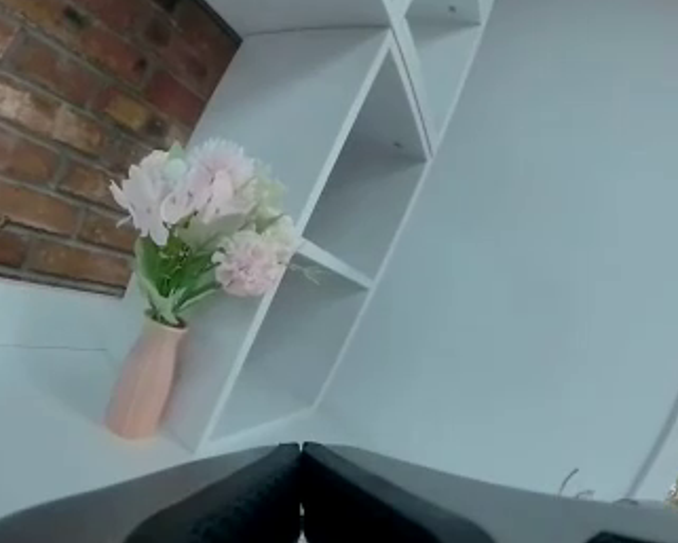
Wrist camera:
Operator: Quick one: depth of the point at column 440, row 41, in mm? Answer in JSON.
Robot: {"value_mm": 569}
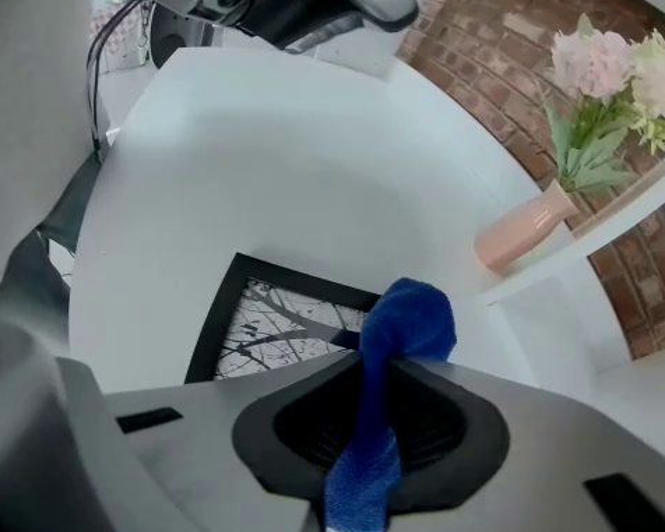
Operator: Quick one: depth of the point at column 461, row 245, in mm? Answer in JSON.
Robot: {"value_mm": 234}
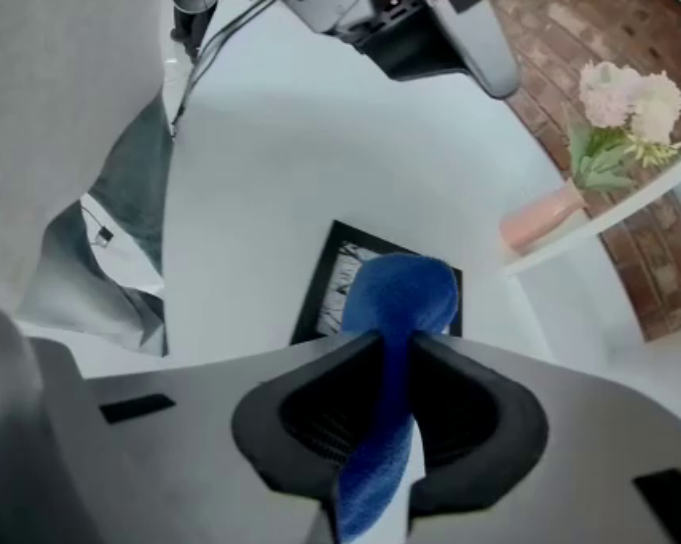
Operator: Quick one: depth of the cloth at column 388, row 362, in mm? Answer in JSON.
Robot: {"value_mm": 110}
